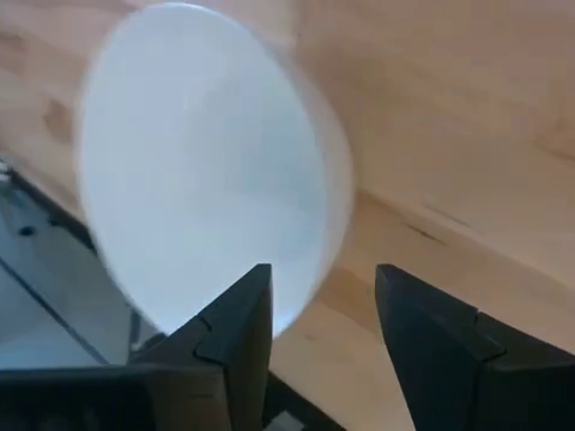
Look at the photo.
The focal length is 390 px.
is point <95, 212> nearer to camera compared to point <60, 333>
Yes.

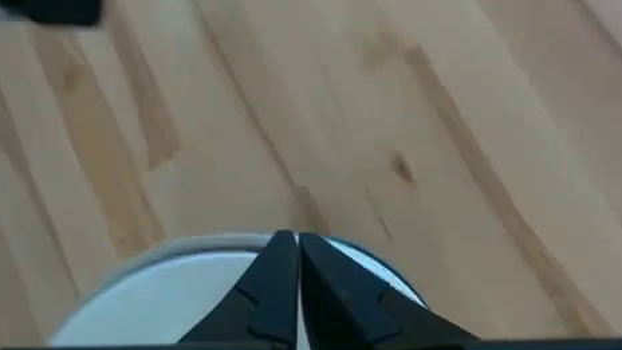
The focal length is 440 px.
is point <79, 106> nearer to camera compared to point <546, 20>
No.

